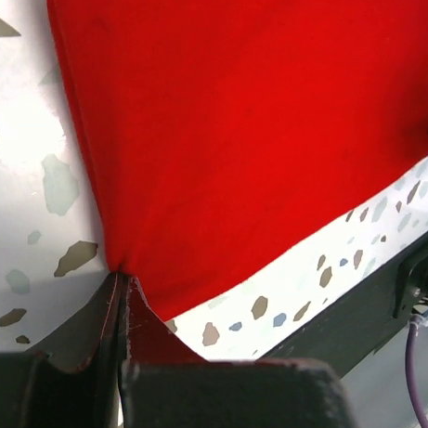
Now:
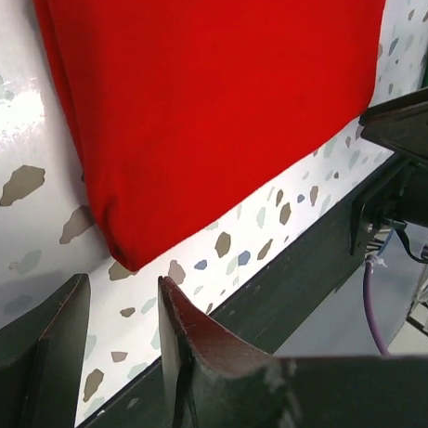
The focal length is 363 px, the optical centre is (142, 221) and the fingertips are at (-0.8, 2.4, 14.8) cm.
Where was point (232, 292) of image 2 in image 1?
[264, 353]
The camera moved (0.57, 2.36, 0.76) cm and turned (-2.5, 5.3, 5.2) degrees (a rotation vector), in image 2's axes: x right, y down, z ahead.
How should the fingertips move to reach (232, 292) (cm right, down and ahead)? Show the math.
Match in image 1: (264, 353)
Lens distortion: small
Corrected for the turn = (264, 353) rotated by (2.5, -5.3, -5.2) degrees = (236, 322)
Parallax in y = 322 − 292 = 30 px
Pixels from centre = 322 − 221 = 101 px
Depth = (focal length × move down − pixels from centre × move ahead) ÷ parallax = (363 × 2.36 − 101 × 0.76) ÷ 30 = (856.68 − 76.76) ÷ 30 = 779.92 ÷ 30 = 26.0 cm
Right of the camera = (x − centre x) × depth ÷ focal length = (232 − 142) × 26.0 ÷ 363 = 6.4 cm
Down from the camera = (y − centre y) × depth ÷ focal length = (292 − 221) × 26.0 ÷ 363 = 5.1 cm
From the fingertips = (right, down, depth) − fingertips = (6.4, 5.1, 26.0) − (-0.8, 2.4, 14.8) = (7.2, 2.7, 11.2) cm
Would the fingertips close on that exact spot? no
